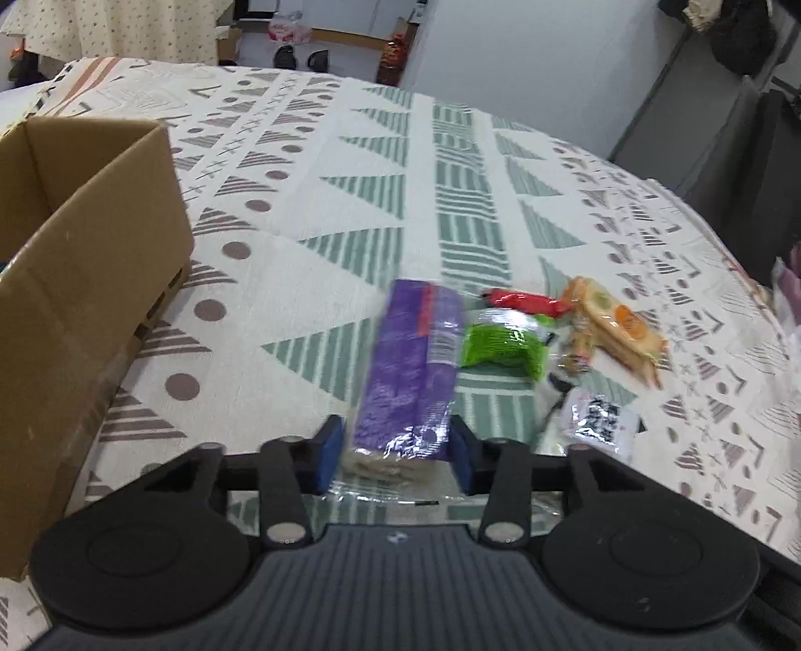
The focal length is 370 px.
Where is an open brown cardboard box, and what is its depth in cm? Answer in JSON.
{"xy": [85, 281], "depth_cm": 10.3}
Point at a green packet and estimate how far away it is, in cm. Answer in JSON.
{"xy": [503, 346], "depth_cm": 20.2}
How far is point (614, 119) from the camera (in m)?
1.18
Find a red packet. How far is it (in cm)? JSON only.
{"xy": [521, 301], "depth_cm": 22.4}
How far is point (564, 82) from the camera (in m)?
1.10
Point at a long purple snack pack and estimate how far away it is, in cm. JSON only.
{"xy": [408, 371], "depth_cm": 15.1}
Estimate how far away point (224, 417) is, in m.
0.16
